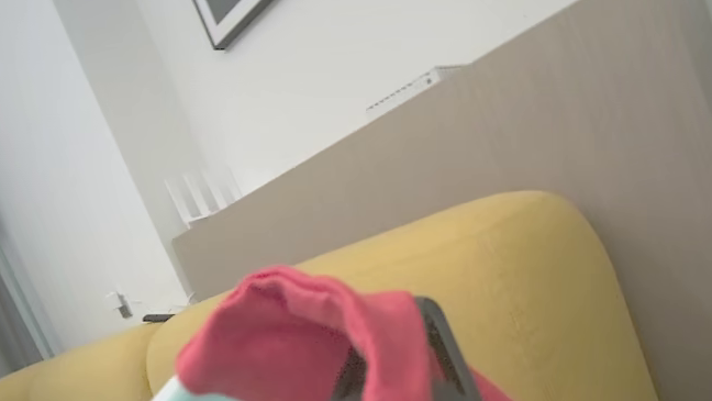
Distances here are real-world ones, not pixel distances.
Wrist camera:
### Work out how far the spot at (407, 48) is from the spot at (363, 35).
0.13m

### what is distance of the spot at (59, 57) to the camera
1.82m from the camera.

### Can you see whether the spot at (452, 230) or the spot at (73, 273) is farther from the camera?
Looks like the spot at (73, 273).

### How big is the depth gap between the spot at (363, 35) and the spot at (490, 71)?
It's 0.47m deeper.

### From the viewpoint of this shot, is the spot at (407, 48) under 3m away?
Yes.

